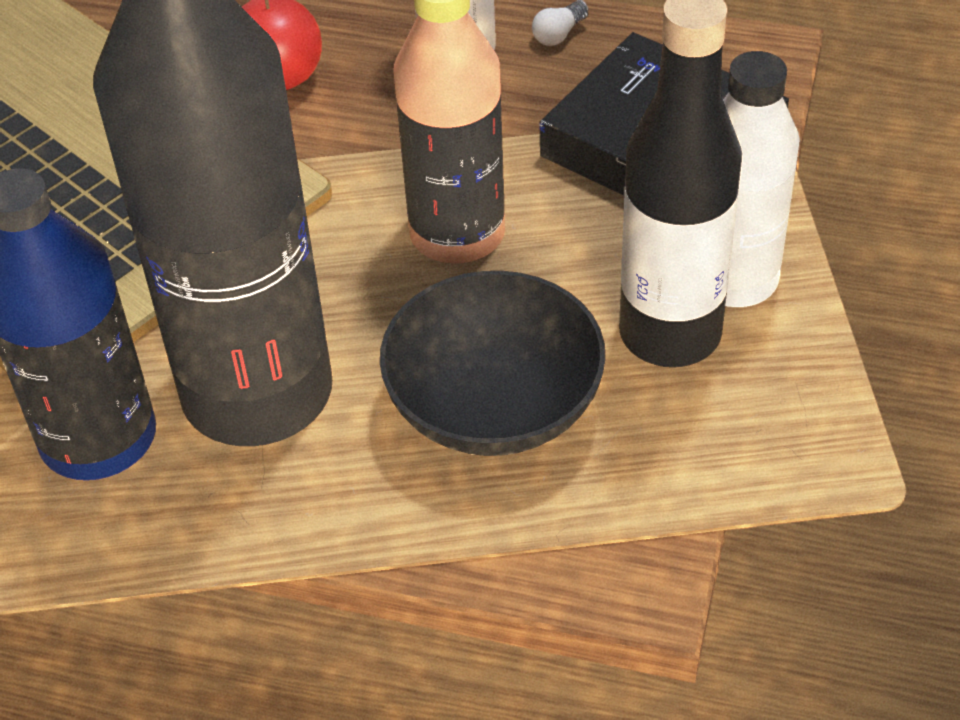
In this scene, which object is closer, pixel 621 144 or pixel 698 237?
pixel 698 237

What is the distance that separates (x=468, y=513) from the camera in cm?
89.5

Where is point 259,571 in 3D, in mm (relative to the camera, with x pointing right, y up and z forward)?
(-116, -111, 876)

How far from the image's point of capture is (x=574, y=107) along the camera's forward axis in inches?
41.55

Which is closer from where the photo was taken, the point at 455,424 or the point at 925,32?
the point at 455,424

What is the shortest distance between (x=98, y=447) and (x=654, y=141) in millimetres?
337

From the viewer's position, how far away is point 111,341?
85.8 centimetres

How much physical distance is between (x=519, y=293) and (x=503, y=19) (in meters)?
0.292

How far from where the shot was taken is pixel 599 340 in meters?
0.916

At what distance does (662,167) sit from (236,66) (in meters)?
0.226

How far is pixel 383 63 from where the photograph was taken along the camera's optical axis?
1.142m

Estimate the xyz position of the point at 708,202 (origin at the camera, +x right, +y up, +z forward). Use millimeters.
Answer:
(117, 81, 858)

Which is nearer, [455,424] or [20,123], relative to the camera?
[455,424]

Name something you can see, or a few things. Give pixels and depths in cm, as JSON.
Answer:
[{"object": "bottle", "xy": [67, 339], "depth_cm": 83.3}]

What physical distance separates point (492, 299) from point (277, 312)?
0.493 ft

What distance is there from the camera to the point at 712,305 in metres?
0.925

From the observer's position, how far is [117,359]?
869 millimetres

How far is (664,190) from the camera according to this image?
852mm
